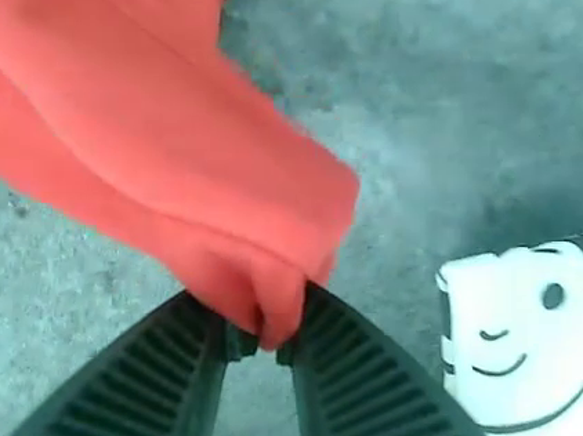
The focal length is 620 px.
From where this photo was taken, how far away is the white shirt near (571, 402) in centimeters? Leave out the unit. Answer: 23.3
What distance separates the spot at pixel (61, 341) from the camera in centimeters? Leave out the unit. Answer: 27.9
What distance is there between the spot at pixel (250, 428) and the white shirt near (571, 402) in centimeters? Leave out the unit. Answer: 13.9
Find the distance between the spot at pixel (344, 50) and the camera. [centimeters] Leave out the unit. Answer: 26.7
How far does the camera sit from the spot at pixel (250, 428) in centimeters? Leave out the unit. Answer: 29.3
